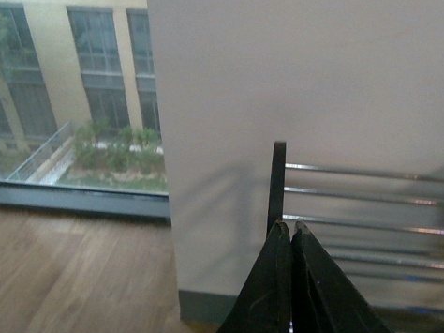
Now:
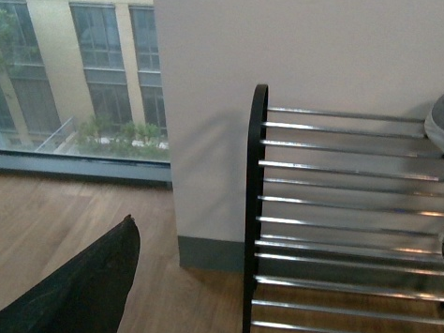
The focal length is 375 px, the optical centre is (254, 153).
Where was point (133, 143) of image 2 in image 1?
[131, 147]
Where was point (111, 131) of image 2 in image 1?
[109, 136]
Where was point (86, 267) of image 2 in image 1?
on the gripper
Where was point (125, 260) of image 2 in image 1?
on the gripper
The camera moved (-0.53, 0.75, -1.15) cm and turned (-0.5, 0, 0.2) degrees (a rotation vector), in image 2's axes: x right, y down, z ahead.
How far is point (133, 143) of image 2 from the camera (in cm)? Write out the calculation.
Same point in image 1: (131, 147)
Lens distortion: small
With the camera's turn undone = (131, 147) rotated by (0.5, 0, -0.2) degrees = (131, 144)
Parallax in x = 131 - 133 = -2 px, too small to triangulate
Estimated depth ≈ 131.7 cm
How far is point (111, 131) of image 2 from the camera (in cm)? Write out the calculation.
Same point in image 1: (109, 136)
Lens distortion: small
With the camera's turn undone = (109, 136) rotated by (0.5, 0, -0.2) degrees = (109, 133)
Parallax in x = 109 - 111 = -2 px, too small to triangulate
Estimated depth ≈ 129.8 cm
